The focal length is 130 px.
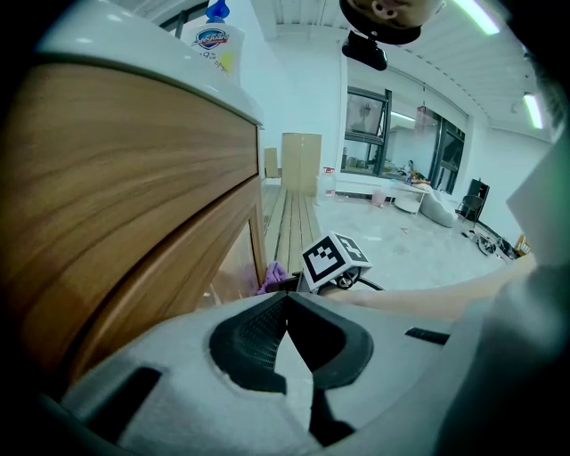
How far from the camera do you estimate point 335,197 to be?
217.1cm

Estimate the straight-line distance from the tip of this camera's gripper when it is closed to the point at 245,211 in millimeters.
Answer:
105

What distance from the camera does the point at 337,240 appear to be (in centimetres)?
18.0

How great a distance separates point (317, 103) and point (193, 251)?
2.426 m

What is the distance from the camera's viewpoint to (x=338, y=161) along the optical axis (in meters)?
1.993

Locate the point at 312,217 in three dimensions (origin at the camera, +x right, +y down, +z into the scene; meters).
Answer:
(0.294, -0.065, 1.367)

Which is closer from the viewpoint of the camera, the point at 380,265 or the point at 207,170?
the point at 207,170

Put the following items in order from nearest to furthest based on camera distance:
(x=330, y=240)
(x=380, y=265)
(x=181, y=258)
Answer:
(x=181, y=258)
(x=330, y=240)
(x=380, y=265)

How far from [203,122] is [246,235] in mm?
145

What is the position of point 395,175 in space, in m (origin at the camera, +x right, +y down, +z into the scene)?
(2.329, -1.020, 2.221)

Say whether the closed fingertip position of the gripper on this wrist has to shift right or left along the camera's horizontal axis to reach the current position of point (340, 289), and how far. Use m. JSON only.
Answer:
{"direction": "right", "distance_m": 0.074}

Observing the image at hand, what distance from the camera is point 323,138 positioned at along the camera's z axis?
1.838 metres

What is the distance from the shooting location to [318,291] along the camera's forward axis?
16.8 cm

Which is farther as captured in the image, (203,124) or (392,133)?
(392,133)

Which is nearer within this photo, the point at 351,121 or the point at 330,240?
the point at 330,240

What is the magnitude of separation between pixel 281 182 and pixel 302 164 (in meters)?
0.443

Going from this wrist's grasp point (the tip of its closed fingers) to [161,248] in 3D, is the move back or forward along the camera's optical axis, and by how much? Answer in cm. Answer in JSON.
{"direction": "back", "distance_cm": 5.8}

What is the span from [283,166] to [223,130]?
216.1cm

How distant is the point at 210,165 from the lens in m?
0.083

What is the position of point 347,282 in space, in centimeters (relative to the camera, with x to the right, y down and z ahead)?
(9.3, 8.5, 17.4)

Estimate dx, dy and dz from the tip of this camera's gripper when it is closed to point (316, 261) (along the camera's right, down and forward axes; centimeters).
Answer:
(3.9, 0.0, 7.4)

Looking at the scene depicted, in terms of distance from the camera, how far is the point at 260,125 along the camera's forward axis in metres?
0.172

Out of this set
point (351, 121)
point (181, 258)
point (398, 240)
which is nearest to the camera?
point (181, 258)

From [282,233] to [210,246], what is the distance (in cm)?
99.2

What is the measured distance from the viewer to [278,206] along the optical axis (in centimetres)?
133.1

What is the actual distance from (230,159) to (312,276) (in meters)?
0.171

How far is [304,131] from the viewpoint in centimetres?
181.1
